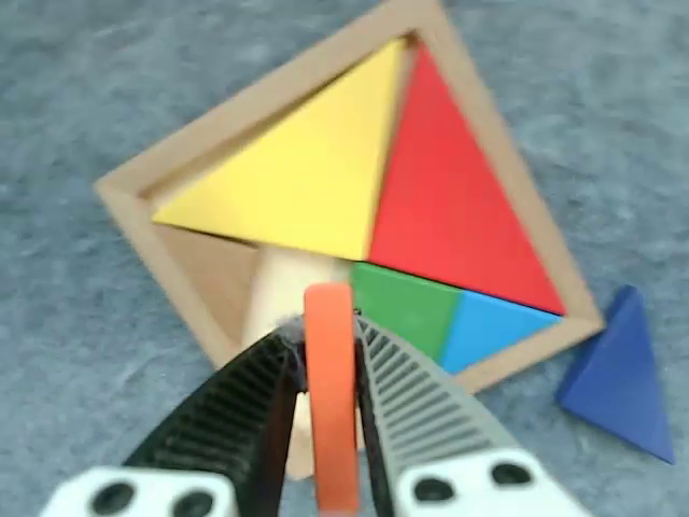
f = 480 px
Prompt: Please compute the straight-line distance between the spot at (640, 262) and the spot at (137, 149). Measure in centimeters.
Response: Roughly 17.1 centimeters

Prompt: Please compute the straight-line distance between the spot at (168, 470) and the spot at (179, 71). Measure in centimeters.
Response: Roughly 12.2 centimeters

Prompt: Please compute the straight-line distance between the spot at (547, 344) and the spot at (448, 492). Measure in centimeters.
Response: Roughly 10.1 centimeters

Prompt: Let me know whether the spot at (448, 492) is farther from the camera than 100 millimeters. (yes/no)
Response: No

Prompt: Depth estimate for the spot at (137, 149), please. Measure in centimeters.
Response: Roughly 15.9 centimeters

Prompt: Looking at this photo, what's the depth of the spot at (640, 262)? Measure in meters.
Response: Roughly 0.164 meters

